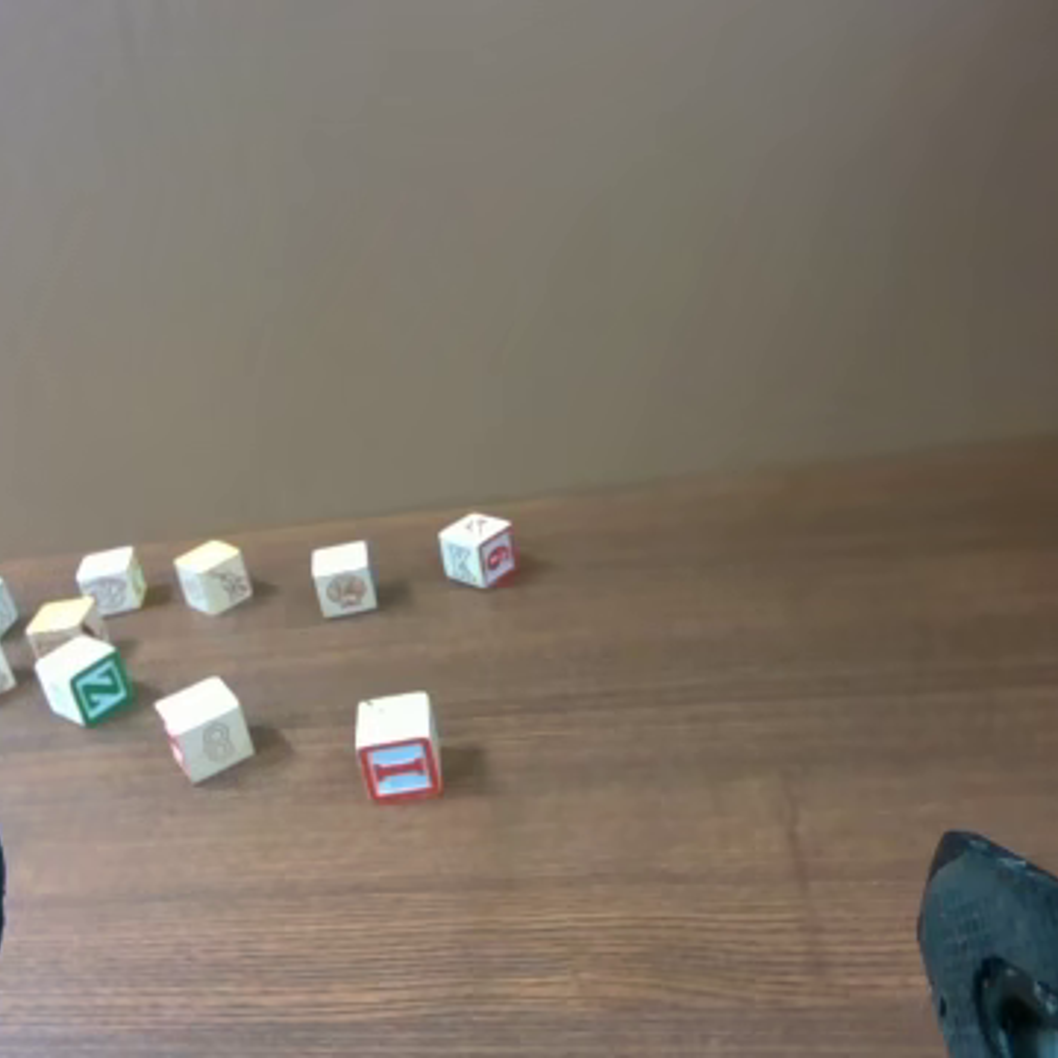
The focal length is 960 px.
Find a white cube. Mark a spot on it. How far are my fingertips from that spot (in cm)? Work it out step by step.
Where the fingertips would meet: at (461, 876), depth ≈ 9.5 cm
White cube: at (201, 715), depth ≈ 41.0 cm
Ahead = object depth - fingertip depth = 41.0 - 9.5 = 31.5 cm
Right of the fingertips ≈ -11.3 cm
Down from the fingertips ≈ 4.7 cm
Total distance = √(ahead² + right² + down²) = √(31.5² + (-11.3)² + 4.7²) = 33.8 cm
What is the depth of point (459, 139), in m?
0.545
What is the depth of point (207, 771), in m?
0.416
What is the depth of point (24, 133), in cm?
55.7
